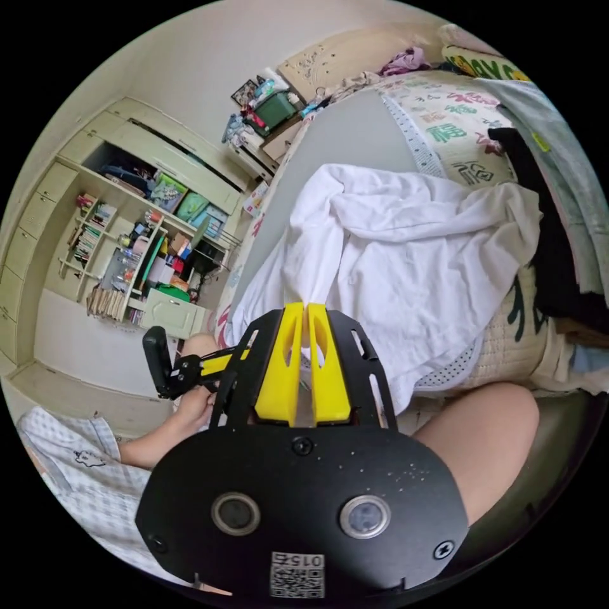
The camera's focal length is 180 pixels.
Along the viewing direction, how far away is point (231,254) (millimeters)? Digits only.
Answer: 2314
I want to know how far point (360,382) is from the camera. Answer in millimeters. Digits only.
Answer: 68
Which one's further back, point (401,399) or point (399,331)?
Answer: point (399,331)
Which sits further from the lens, point (445,375) or point (257,397)?
Answer: point (445,375)
Depth estimate for point (457,306), please. Answer in millimeters. Digits only.
Answer: 179
